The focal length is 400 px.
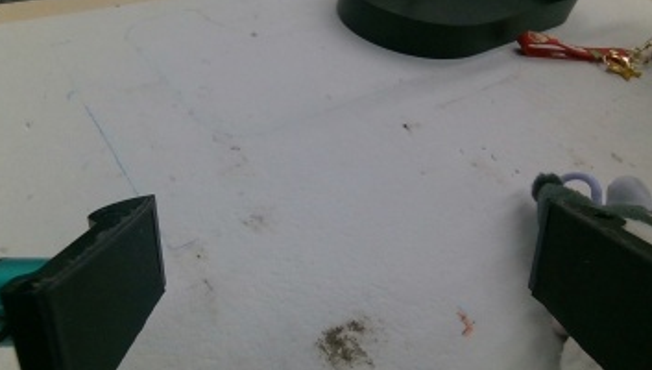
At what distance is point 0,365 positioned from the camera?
0.138 meters

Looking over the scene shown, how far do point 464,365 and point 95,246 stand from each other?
0.154m

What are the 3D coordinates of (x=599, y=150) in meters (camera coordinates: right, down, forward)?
(0.191, -0.024, 0.288)

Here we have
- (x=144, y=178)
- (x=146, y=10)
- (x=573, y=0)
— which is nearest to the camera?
(x=144, y=178)

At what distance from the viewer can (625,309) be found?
2.77 inches

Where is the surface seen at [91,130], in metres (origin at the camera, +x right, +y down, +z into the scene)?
(-0.140, -0.033, 0.233)

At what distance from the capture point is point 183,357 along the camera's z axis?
0.501ft

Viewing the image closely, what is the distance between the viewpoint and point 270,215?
0.207 m

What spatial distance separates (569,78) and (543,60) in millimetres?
31

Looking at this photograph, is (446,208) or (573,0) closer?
(446,208)

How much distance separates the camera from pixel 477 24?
33.7 cm

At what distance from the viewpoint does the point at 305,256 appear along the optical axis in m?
0.193

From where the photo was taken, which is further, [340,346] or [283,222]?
[283,222]

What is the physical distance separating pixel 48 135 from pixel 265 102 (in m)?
0.132

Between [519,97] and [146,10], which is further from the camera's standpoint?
[146,10]

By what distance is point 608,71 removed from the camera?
377mm

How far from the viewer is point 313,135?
0.257 m

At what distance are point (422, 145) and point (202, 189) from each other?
142mm

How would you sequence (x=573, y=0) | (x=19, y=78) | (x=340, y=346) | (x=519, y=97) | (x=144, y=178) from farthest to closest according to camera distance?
1. (x=573, y=0)
2. (x=519, y=97)
3. (x=19, y=78)
4. (x=144, y=178)
5. (x=340, y=346)

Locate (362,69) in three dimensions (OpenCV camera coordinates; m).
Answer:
(0.029, -0.092, 0.322)

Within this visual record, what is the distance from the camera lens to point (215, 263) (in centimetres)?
18.3

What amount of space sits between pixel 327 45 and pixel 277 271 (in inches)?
8.80
